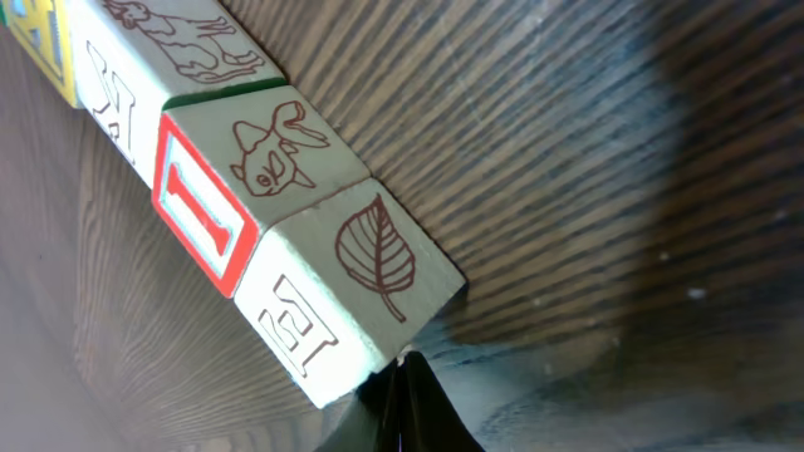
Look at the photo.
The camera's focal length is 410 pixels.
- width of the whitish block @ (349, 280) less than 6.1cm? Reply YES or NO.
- YES
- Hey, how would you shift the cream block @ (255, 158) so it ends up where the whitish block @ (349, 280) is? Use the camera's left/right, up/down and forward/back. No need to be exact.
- right by 2cm, down by 2cm, back by 1cm
